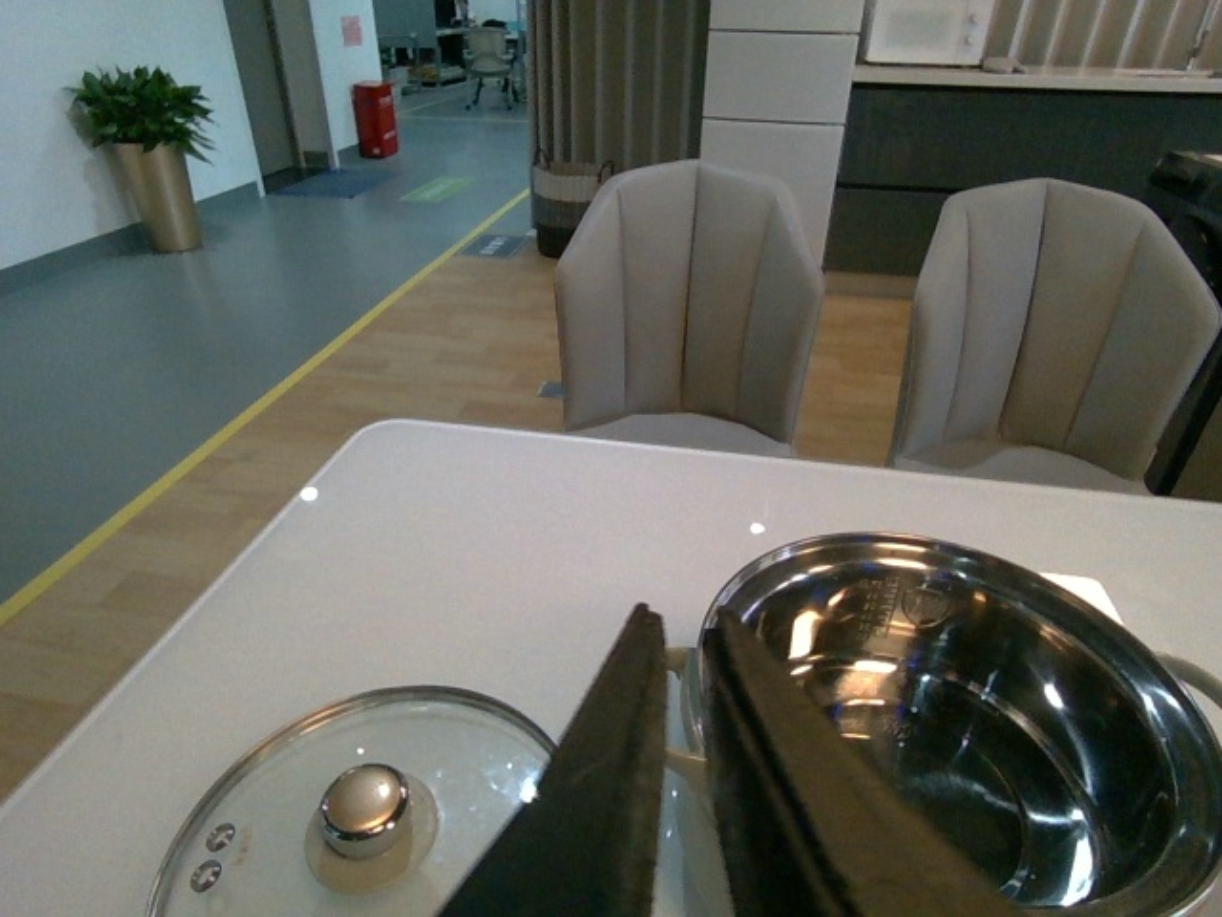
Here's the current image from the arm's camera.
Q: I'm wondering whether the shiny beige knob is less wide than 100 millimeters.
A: Yes
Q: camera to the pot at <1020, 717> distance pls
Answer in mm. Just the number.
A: 419
